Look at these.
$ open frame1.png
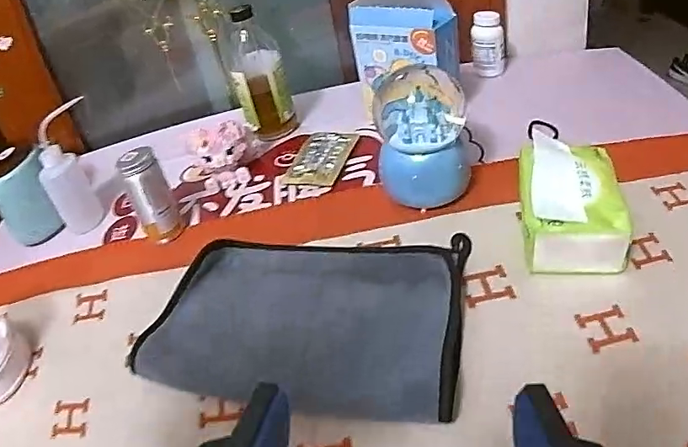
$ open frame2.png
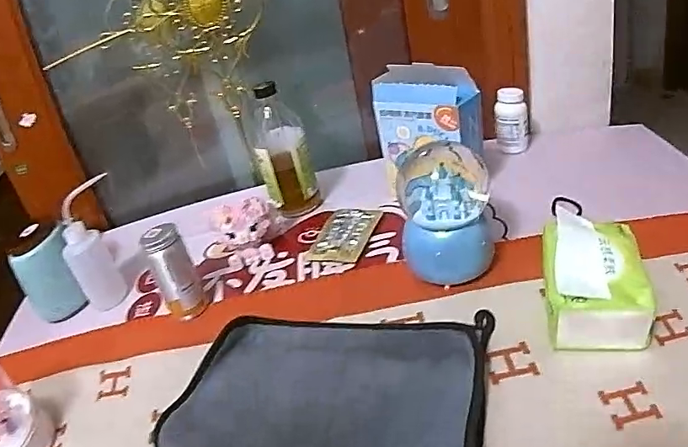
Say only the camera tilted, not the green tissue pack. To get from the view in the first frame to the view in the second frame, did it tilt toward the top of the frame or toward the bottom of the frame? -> Toward the top of the frame.
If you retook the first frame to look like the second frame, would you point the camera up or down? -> Up.
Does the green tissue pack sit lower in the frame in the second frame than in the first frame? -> Yes.
